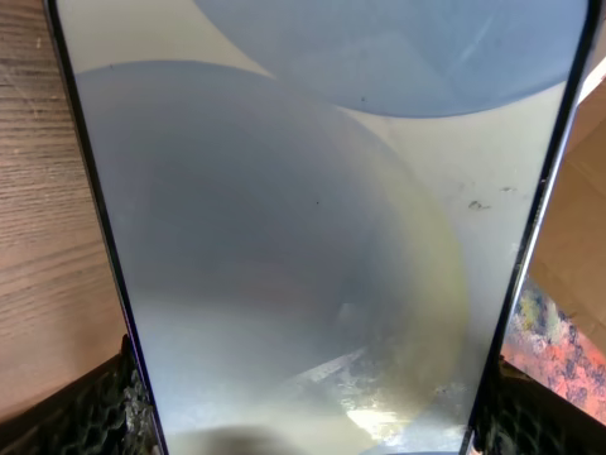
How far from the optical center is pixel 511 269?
7.1cm

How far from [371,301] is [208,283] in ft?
0.097

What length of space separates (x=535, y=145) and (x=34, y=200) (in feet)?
0.595

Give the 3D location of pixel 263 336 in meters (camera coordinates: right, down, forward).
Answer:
(-0.008, 0.021, 0.079)

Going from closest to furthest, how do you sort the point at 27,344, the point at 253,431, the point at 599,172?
1. the point at 253,431
2. the point at 27,344
3. the point at 599,172

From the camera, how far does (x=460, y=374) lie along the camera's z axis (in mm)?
82

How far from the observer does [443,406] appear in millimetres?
86

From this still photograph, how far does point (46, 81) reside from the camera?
0.136 metres

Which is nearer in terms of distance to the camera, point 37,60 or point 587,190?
point 37,60

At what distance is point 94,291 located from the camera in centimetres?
24.4

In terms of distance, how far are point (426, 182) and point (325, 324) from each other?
0.032m

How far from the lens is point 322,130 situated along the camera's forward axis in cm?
6.1

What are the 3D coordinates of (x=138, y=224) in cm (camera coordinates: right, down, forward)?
(-2.8, -0.1, 7.0)

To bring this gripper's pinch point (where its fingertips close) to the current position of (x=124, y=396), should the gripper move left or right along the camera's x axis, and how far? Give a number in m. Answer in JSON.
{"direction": "left", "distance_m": 0.038}

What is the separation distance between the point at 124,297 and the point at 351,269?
0.042m

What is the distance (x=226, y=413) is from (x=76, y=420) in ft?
0.103

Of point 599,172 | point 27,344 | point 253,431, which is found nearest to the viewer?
point 253,431

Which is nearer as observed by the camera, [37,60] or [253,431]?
[253,431]

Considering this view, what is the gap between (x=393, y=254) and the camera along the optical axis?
70 mm

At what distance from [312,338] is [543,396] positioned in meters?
0.042

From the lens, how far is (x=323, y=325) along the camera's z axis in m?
0.078

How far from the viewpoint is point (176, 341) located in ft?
0.265

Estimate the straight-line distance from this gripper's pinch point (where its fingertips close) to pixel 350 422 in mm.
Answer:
13

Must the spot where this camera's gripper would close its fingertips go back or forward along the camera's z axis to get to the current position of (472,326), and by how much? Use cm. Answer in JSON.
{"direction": "back", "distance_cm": 1.9}

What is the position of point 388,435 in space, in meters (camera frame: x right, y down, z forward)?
(0.019, 0.047, 0.091)

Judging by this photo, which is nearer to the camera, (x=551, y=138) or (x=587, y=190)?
(x=551, y=138)

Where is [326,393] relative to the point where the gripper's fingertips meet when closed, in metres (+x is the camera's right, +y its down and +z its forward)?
(0.002, 0.001, -0.010)
